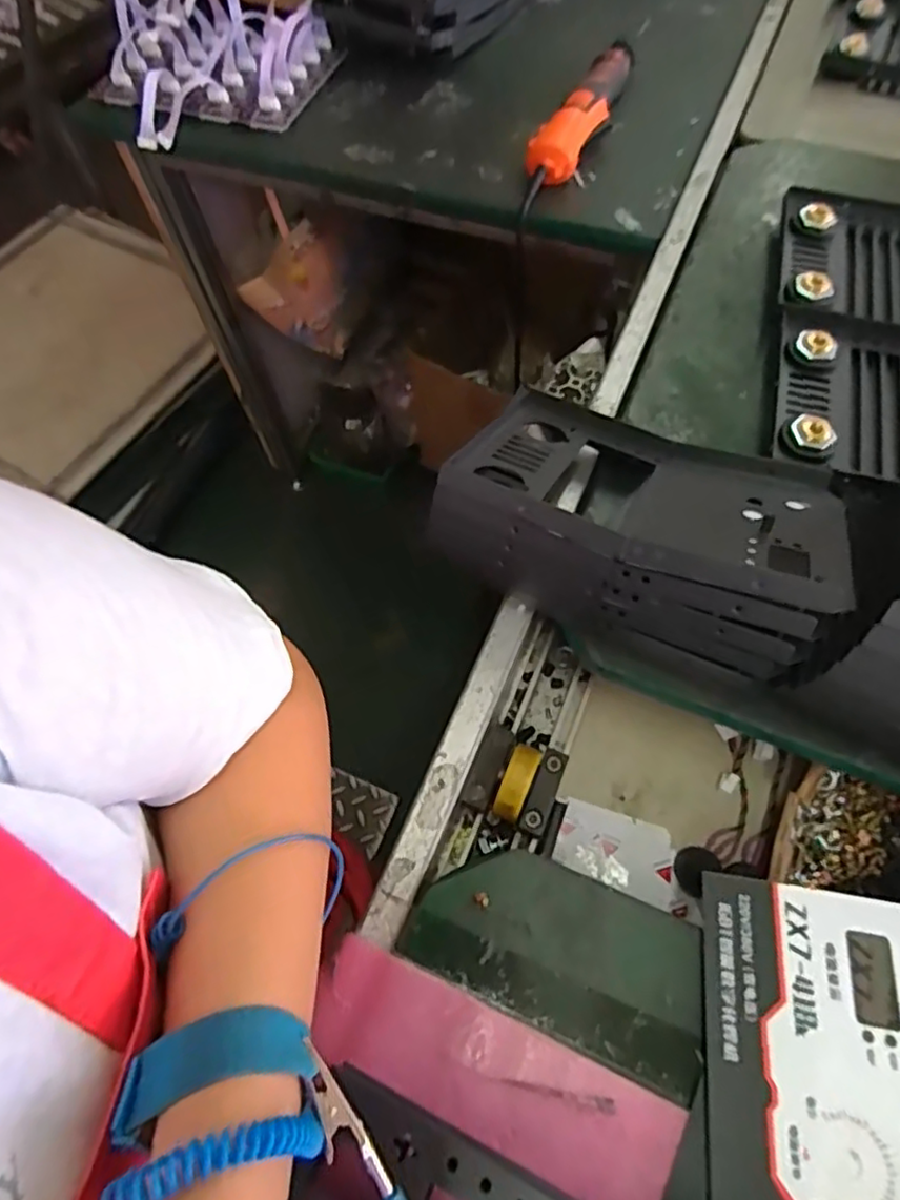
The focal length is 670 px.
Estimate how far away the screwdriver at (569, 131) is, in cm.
67.4
